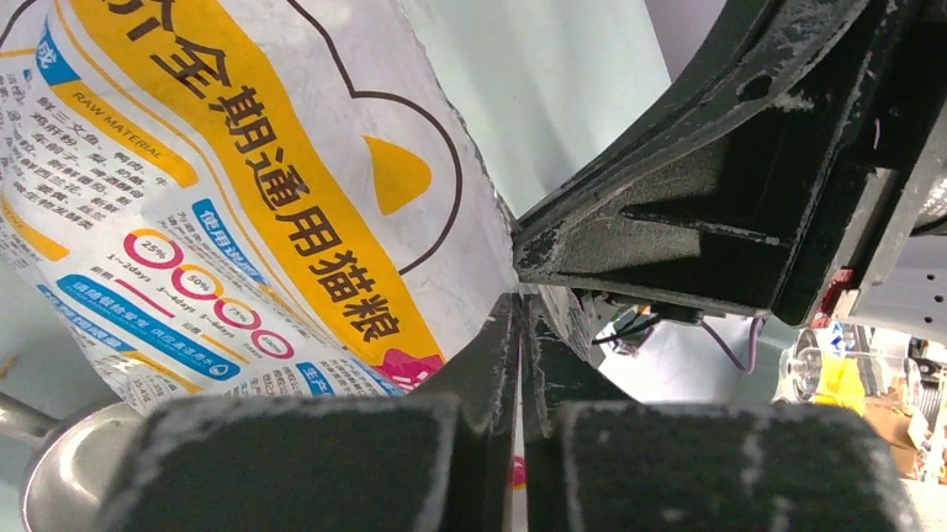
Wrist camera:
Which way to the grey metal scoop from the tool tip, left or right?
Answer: left
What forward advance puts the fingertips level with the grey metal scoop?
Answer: 18mm
